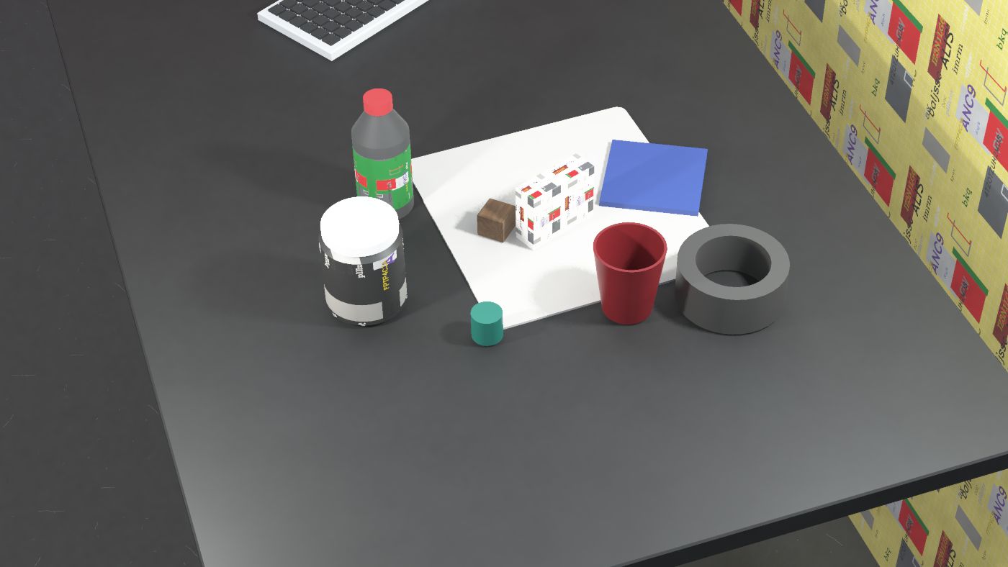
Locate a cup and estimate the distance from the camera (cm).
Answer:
(628, 270), 169.7 cm

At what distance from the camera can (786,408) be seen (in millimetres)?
1678

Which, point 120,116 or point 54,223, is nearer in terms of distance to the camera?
point 120,116

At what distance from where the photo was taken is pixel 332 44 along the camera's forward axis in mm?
2093

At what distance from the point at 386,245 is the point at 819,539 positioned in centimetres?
117.0

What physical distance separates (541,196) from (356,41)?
0.430m

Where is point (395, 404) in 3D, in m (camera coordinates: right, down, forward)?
(-0.105, 0.117, 1.688)

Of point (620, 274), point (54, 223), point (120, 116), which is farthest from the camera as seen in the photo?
point (54, 223)

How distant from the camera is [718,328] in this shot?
1.745 metres

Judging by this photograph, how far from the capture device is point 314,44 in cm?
209.8

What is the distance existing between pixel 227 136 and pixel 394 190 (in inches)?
9.89

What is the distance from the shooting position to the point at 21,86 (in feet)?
11.376

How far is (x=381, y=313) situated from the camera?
69.02 inches

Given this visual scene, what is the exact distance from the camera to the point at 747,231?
178.7 centimetres

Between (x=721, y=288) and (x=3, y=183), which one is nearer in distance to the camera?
(x=721, y=288)

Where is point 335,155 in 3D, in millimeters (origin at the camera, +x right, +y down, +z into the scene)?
(-190, -144, 1964)

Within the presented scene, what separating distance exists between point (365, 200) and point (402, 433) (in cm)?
24.2

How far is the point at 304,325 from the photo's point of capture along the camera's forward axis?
1.769 meters

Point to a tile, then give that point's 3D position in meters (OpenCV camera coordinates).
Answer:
[654, 178], at (0.164, -0.116, 1.913)
